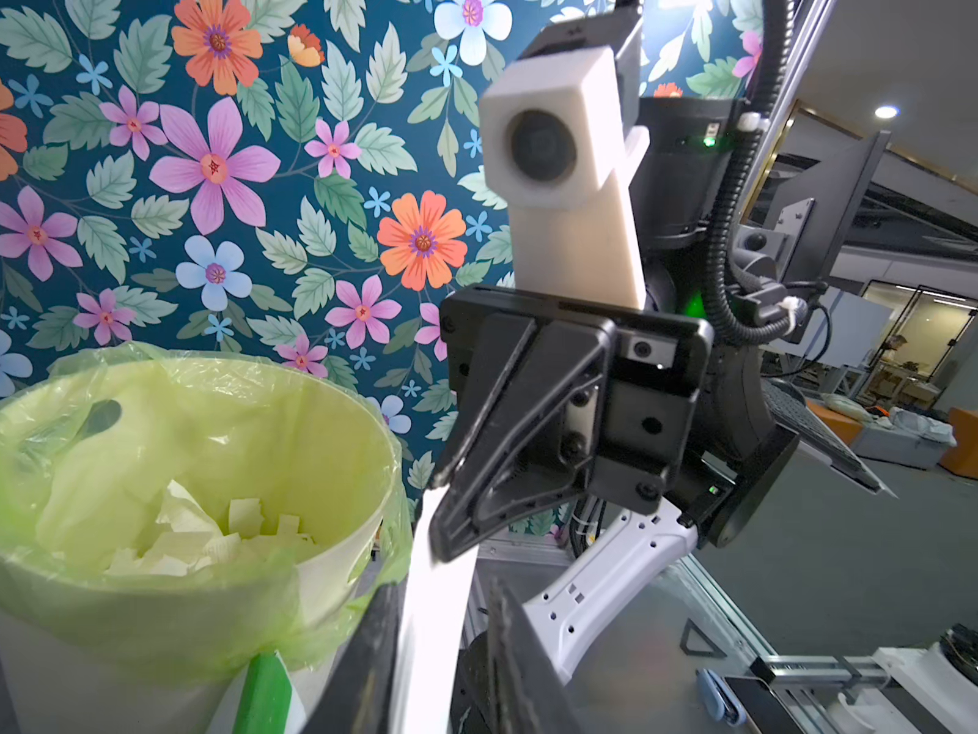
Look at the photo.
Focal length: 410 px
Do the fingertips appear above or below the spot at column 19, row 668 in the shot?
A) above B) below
A
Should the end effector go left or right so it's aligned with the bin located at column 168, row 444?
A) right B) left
B
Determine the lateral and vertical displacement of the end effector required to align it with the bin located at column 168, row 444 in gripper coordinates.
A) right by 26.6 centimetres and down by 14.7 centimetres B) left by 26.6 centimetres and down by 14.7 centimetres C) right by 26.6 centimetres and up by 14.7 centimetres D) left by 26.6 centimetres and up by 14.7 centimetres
B
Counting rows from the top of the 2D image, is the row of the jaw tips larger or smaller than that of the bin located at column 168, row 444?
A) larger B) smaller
A
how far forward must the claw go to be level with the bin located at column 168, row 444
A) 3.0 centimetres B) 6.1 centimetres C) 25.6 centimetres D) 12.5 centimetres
C
